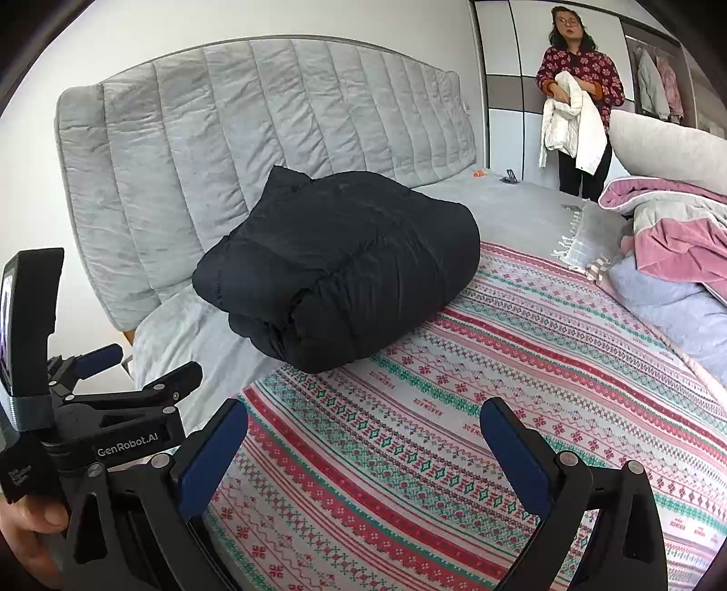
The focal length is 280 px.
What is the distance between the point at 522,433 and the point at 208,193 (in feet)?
2.205

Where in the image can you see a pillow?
[673, 146]

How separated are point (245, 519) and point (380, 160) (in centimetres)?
97.4

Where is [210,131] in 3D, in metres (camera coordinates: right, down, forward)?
(-0.344, -0.410, 0.450)

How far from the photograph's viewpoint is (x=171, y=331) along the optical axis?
47.6cm

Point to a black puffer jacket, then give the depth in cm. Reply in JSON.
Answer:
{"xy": [336, 268], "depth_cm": 31.6}

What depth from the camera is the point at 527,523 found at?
190 millimetres

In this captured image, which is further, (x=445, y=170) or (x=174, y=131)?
(x=445, y=170)

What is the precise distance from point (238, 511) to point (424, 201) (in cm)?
52.2

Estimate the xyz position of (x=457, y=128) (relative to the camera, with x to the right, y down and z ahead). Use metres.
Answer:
(0.450, -0.912, 1.088)

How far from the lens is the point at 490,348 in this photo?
388mm

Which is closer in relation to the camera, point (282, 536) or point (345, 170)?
point (282, 536)

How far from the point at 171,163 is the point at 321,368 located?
1.758ft

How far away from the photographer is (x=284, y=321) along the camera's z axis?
1.026 feet

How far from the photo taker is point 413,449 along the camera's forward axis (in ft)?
0.945

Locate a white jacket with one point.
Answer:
(573, 123)

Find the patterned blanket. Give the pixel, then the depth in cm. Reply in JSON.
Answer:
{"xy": [455, 409], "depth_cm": 32.1}

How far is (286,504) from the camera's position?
0.811 ft

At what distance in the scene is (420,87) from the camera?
0.832m

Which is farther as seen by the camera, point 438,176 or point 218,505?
point 438,176

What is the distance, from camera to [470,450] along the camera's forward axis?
27.6cm
